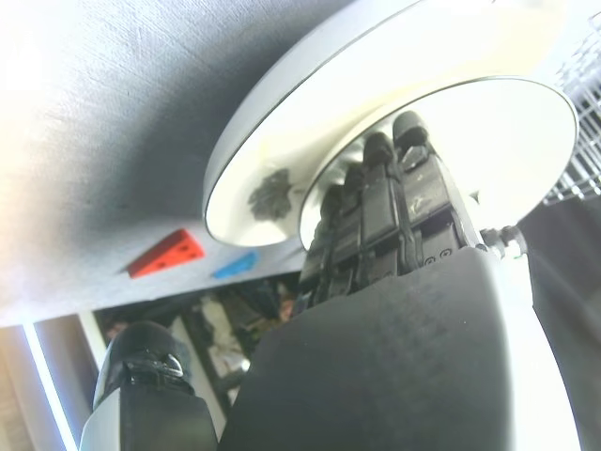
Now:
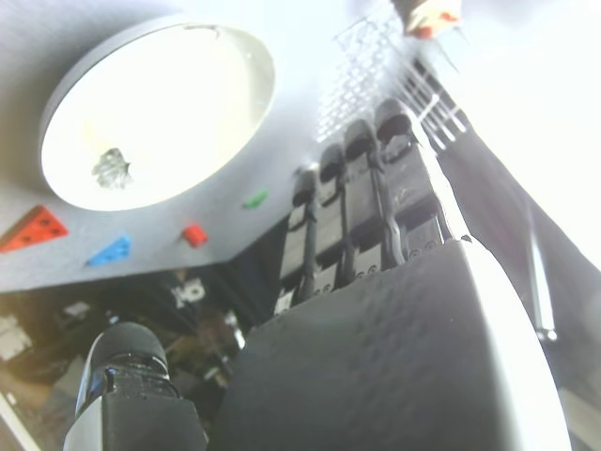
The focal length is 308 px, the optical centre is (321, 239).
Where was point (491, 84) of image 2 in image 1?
out of view
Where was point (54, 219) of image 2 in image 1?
[195, 245]
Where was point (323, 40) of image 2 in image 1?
[570, 30]
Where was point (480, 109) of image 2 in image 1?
out of view
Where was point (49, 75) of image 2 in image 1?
[236, 72]
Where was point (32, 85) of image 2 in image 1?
[210, 86]
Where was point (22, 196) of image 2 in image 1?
[165, 223]
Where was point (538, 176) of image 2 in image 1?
out of view
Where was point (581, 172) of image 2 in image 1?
out of view
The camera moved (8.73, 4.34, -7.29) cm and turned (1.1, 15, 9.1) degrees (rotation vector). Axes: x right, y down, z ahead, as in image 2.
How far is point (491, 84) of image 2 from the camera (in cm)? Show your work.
In image 1: out of view, so can't triangulate
Depth by eye ≈ 46.6 cm
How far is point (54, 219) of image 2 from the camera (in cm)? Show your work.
In image 1: (195, 245)
Lens distortion: small
Without the rotation = (195, 245) rotated by (-1.1, -15, -9.1) degrees = (91, 283)
Disparity in y = 283 − 219 = 64 px
Pixels from centre = 283 − 239 = 44 px
Depth = (focal length × move down − pixels from centre × move ahead) / disparity = (308 × 4.34 − 44 × (-7.29)) / 64 = (1336.72 − (-320.76)) / 64 = 1657.48 / 64 = 25.9 cm
